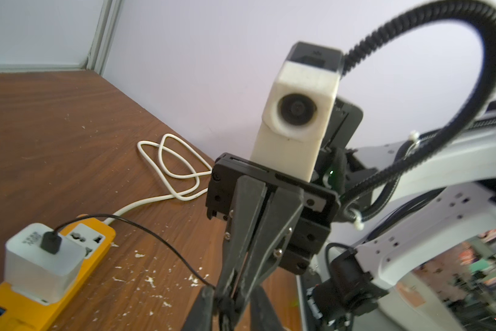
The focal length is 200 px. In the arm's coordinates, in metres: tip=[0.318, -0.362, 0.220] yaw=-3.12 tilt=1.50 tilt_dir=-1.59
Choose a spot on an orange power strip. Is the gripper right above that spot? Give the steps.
Orange power strip: pixel (16, 308)
Spot straight below the gripper: (224, 296)
Offset right in the image ≈ -0.109 m
Offset up in the image ≈ 0.036 m, ignoring height (the point only appears below the landing spot because of the viewpoint)
Image right, in the arm's axes = (cos(yaw), sin(yaw)) = (cos(-3.12), sin(-3.12)) = (-1.000, -0.022)
Image up, in the arm's axes = (-sin(yaw), cos(yaw)) = (0.022, -1.000)
Move = offset right × image right + offset up × image up = -0.109 × (-1.000, -0.022) + 0.036 × (0.022, -1.000) = (0.110, -0.034) m
Target = tip + move = (0.318, -0.362) + (0.110, -0.034) = (0.428, -0.396) m
Length of the move = √(0.110² + (-0.034)²) = 0.115 m
Lined up (within 0.02 m)? 0.115 ≥ 0.02, so no
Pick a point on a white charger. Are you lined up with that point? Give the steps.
White charger: pixel (38, 261)
Spot straight below the gripper: (224, 296)
Offset right in the image ≈ -0.106 m
Offset up in the image ≈ 0.049 m
Image right, in the arm's axes = (cos(yaw), sin(yaw)) = (cos(-3.12), sin(-3.12)) = (-1.000, -0.022)
Image up, in the arm's axes = (-sin(yaw), cos(yaw)) = (0.022, -1.000)
Move = offset right × image right + offset up × image up = -0.106 × (-1.000, -0.022) + 0.049 × (0.022, -1.000) = (0.107, -0.047) m
Target = tip + move = (0.318, -0.362) + (0.107, -0.047) = (0.425, -0.409) m
Length of the move = √(0.107² + (-0.047)²) = 0.117 m
Lined up (within 0.02 m)? 0.117 ≥ 0.02, so no
